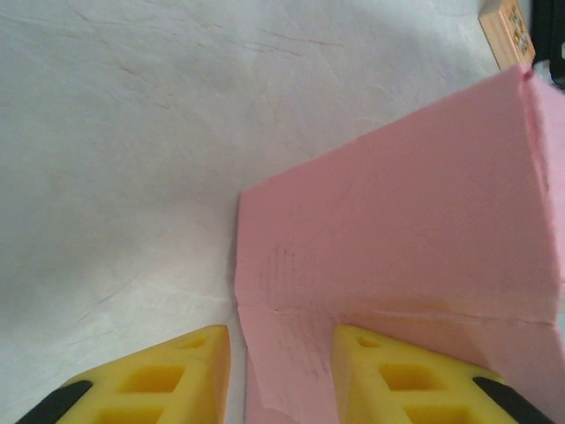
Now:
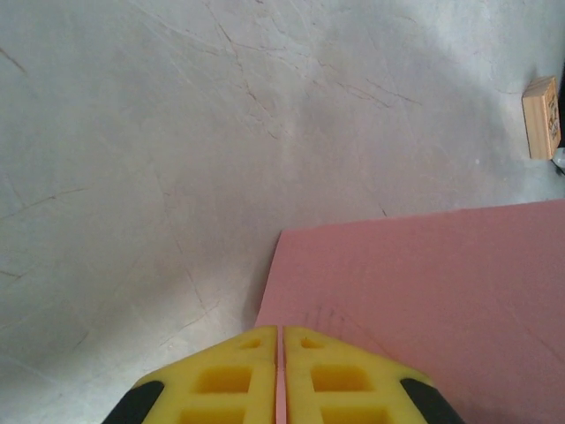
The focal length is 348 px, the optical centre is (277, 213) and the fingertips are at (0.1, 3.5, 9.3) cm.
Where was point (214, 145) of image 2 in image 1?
[94, 125]
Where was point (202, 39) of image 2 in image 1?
[54, 24]
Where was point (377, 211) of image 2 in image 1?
[309, 162]
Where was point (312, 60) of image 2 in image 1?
[192, 23]
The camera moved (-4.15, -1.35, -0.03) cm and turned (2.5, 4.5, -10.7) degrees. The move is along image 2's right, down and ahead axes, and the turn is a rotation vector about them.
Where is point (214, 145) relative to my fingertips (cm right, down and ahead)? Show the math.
Same point in image 1: (94, 125)
Lens distortion: small
Without the rotation = (94, 125) rotated by (-2.5, -4.5, 10.7) degrees = (79, 102)
Parallax in x = 79 - 214 = -135 px
Pixels from centre = 79 - 277 = -198 px
Depth = (focal length × move right - pixels from centre × move ahead) / parallax = (348 × (-4.15) - (-198) × (-0.03)) / (-135) = (-1444.2 - 5.94) / (-135) = -1450.14 / (-135) = 10.7 cm
Right of the camera = (x - centre x) × depth / focal length = (214 - 277) × 10.7 / 348 = -1.9 cm
Down from the camera = (y - centre y) × depth / focal length = (145 - 213) × 10.7 / 348 = -2.1 cm
Offset = (right, down, depth) - fingertips = (-1.9, -2.1, 10.7) - (0.1, 3.5, 9.3) = (-2.0, -5.6, 1.4) cm
Would closing now pinch that exact spot? no
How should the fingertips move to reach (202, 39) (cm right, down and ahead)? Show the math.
Same point in image 1: (54, 24)
Lens distortion: small
Without the rotation = (54, 24) rotated by (-2.5, -4.5, 10.7) degrees = (60, -7)
Parallax in x = 60 - 202 = -142 px
Pixels from centre = 60 - 277 = -217 px
Depth = (focal length × move right - pixels from centre × move ahead) / parallax = (348 × (-4.15) - (-217) × (-0.03)) / (-142) = (-1444.2 - 6.51) / (-142) = -1450.71 / (-142) = 10.2 cm
Right of the camera = (x - centre x) × depth / focal length = (202 - 277) × 10.2 / 348 = -2.2 cm
Down from the camera = (y - centre y) × depth / focal length = (39 - 213) × 10.2 / 348 = -5.1 cm
Offset = (right, down, depth) - fingertips = (-2.2, -5.1, 10.2) - (0.1, 3.5, 9.3) = (-2.3, -8.6, 0.9) cm
Would closing now pinch that exact spot? no
